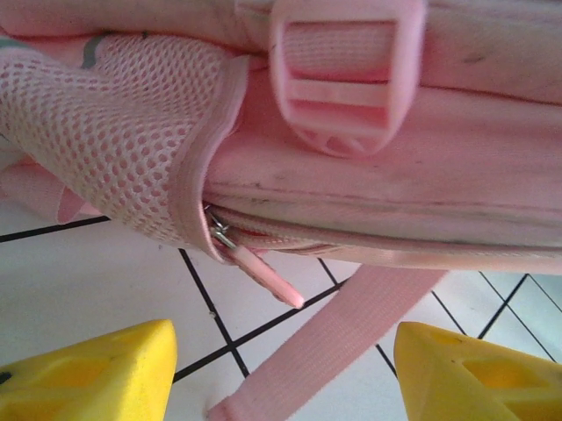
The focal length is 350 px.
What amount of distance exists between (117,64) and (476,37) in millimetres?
101

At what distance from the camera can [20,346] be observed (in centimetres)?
15.1

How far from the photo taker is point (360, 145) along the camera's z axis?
0.085 meters

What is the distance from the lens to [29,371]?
6.3cm

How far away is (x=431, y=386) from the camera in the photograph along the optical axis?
0.076 m

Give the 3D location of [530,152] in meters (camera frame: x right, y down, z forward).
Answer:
(0.057, -0.014, 0.078)

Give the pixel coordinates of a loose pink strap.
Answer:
[351, 324]

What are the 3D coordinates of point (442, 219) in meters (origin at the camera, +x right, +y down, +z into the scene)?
(0.035, 0.002, 0.075)

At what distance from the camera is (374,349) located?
245mm

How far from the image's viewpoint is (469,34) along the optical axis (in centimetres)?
7.5

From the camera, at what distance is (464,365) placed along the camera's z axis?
0.225 feet

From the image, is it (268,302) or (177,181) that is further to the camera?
(268,302)

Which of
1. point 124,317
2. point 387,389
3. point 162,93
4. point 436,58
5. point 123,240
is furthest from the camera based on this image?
point 387,389

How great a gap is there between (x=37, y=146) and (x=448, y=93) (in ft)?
0.384

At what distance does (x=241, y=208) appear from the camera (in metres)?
0.090

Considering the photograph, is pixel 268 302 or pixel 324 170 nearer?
pixel 324 170

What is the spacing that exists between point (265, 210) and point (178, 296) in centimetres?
13.3

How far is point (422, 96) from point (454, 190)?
0.087 feet
